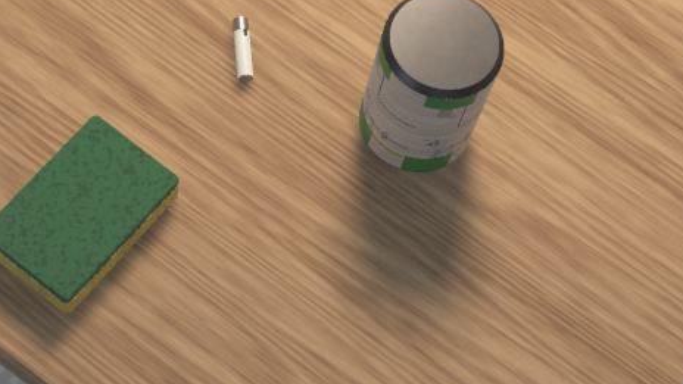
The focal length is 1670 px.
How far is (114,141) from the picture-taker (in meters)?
1.035

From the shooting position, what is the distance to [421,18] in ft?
3.283

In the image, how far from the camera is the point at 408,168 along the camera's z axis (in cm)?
107.3

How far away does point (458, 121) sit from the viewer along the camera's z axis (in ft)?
3.338

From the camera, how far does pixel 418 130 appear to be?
1.024m

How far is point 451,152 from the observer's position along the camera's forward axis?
1.062 m

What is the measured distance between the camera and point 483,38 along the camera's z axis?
1000 millimetres

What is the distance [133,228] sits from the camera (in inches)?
39.87

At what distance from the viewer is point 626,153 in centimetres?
110.6
